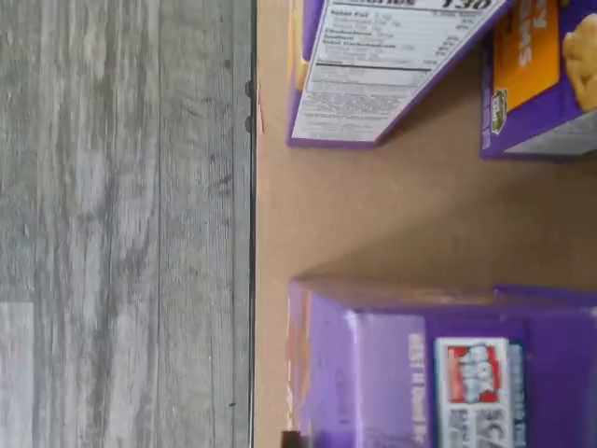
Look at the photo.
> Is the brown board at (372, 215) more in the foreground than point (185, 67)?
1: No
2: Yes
2: Yes
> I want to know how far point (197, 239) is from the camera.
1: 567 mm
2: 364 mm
2: 364 mm
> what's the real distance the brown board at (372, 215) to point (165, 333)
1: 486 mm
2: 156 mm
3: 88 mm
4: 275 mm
2: 156 mm
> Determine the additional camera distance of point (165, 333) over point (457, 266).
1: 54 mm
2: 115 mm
1: 54 mm
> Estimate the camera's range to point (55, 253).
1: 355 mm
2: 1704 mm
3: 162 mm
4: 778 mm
1: 355 mm
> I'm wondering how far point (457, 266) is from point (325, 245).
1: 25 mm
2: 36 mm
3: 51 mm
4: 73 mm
4: 73 mm
